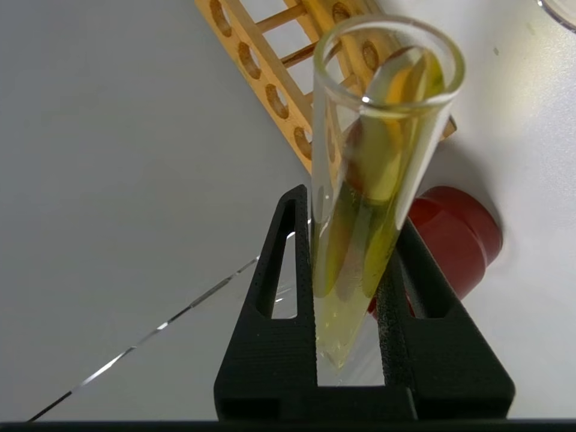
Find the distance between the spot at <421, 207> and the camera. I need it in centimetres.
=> Around 26.4 centimetres.
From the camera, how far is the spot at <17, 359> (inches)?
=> I'd say 14.2 inches.
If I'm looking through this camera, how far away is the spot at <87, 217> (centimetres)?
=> Somewhere near 38.7 centimetres.
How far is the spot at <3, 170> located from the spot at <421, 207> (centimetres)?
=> I'd say 37.7 centimetres.
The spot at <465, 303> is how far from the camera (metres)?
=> About 0.350 metres.
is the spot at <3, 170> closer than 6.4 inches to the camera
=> No
